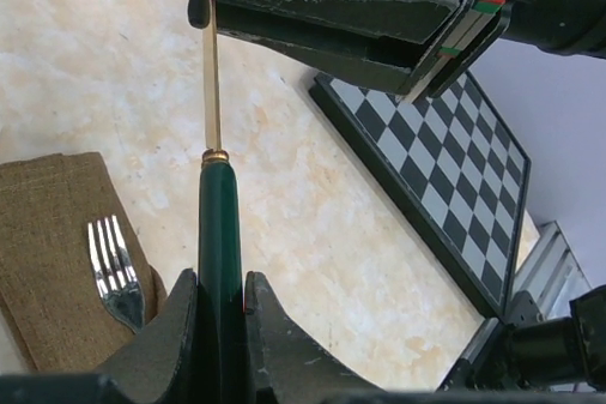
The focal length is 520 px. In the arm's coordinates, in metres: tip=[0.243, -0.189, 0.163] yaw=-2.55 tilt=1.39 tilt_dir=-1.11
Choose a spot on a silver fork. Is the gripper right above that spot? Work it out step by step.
Silver fork: at (117, 281)
Spot straight below the gripper: (50, 369)
Error right in the image ≈ 0.023 m
Error up in the image ≈ 0.046 m
Image right, in the arm's axes = (cos(yaw), sin(yaw)) = (cos(-2.55), sin(-2.55)) = (-0.830, -0.558)
Image up, in the arm's axes = (-sin(yaw), cos(yaw)) = (0.558, -0.830)
Move = error right × image right + error up × image up = 0.023 × (-0.830, -0.558) + 0.046 × (0.558, -0.830) = (0.007, -0.051) m
New position = tip + move = (0.243, -0.189) + (0.007, -0.051) = (0.250, -0.240) m
Length of the move = √(0.007² + (-0.051)²) = 0.051 m
Lined up (within 0.02 m)? 0.051 ≥ 0.02, so no
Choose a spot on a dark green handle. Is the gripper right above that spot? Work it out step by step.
Dark green handle: at (219, 344)
Spot straight below the gripper: (50, 369)
Error right in the image ≈ -0.018 m (measured in the arm's xy plane; from this camera angle, the point appears right of the landing spot)
Error up in the image ≈ -0.024 m (measured in the arm's xy plane; from this camera angle, the point appears above the landing spot)
Image right, in the arm's axes = (cos(yaw), sin(yaw)) = (cos(-2.55), sin(-2.55)) = (-0.830, -0.558)
Image up, in the arm's axes = (-sin(yaw), cos(yaw)) = (0.558, -0.830)
Move = error right × image right + error up × image up = -0.018 × (-0.830, -0.558) + (-0.024) × (0.558, -0.830) = (0.002, 0.030) m
New position = tip + move = (0.243, -0.189) + (0.002, 0.030) = (0.245, -0.159) m
Length of the move = √(0.002² + 0.030²) = 0.030 m
Lined up (within 0.02 m)? 0.030 ≥ 0.02, so no
